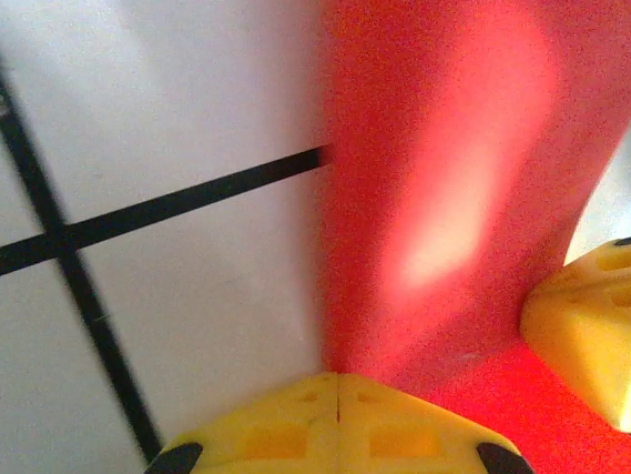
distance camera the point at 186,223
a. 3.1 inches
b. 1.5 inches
a

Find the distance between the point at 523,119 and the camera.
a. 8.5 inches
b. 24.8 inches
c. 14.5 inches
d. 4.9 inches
d

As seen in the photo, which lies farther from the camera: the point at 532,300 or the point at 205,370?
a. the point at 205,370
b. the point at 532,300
b

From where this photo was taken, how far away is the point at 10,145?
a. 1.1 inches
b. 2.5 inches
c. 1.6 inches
b

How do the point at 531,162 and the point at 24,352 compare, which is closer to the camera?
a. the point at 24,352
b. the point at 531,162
a

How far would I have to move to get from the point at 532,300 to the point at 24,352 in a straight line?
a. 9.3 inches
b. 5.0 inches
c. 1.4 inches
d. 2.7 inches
b

